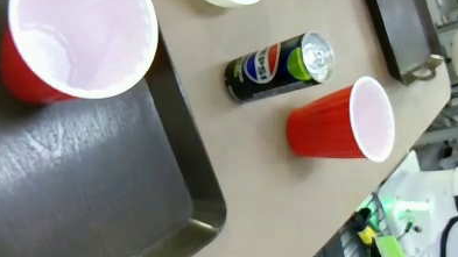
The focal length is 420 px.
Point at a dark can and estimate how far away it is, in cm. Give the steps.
Position in the image: (296, 63)
Edges: (271, 46), (286, 91)
Size in pixels = √((286 - 271)² + (91 - 46)²) = 47 px
Actual size ≈ 4.8 cm
Distance from the camera = focal length × actual size / size in pixels = 420 × 4.8 / 47 = 42.9 cm
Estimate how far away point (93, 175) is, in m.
0.353
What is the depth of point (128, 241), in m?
0.365
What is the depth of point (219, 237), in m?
0.429
